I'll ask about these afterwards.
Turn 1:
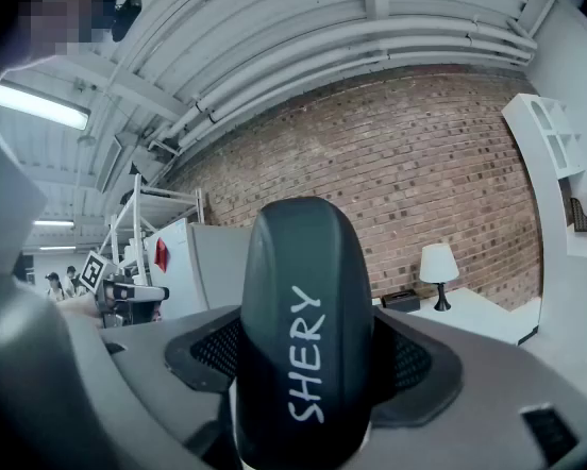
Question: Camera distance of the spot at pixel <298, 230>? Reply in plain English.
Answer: Depth: 8.8 cm.

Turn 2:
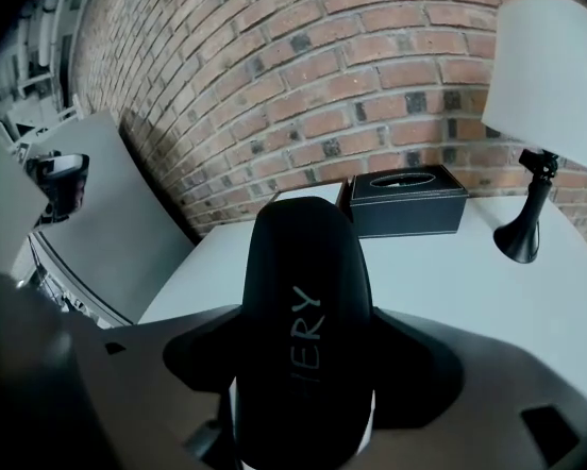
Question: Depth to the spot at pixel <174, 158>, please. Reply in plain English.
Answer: The spot at pixel <174, 158> sits about 53.1 cm away.

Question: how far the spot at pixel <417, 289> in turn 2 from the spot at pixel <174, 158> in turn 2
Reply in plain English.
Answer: Just about 83.4 cm.

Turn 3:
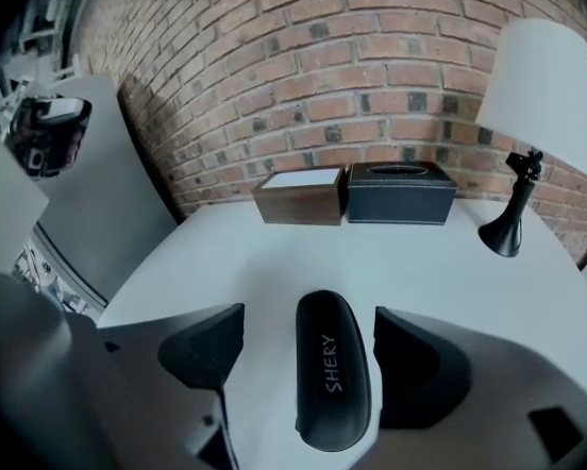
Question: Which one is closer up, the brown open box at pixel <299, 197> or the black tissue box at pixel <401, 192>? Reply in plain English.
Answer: I'd say the black tissue box.

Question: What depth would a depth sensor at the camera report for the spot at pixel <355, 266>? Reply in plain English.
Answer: Close to 25.6 cm.

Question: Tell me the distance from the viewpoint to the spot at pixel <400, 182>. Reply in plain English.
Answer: 23.9 cm from the camera.

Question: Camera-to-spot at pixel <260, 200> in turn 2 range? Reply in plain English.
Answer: Approximately 52.8 cm.

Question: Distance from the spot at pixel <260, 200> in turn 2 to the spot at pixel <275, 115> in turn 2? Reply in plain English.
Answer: Straight line: 27.1 cm.

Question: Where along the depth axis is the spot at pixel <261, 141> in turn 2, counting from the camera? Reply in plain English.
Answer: It's roughly 38.1 cm from the lens.

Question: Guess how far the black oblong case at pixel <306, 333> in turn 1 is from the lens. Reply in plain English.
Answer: Around 6.6 cm.

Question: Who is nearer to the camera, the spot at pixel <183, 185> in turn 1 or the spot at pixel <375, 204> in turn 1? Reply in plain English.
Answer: The spot at pixel <375, 204> in turn 1 is in front.

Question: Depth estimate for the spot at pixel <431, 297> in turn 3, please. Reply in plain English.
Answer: It's roughly 17.4 cm from the lens.

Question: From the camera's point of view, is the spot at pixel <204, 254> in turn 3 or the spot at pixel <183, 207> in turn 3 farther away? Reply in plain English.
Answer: the spot at pixel <183, 207> in turn 3

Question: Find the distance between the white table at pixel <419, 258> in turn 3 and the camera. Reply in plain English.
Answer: Somewhere near 22.3 cm.

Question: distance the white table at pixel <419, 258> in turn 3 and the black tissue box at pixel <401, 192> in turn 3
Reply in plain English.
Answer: I get 12.2 cm.

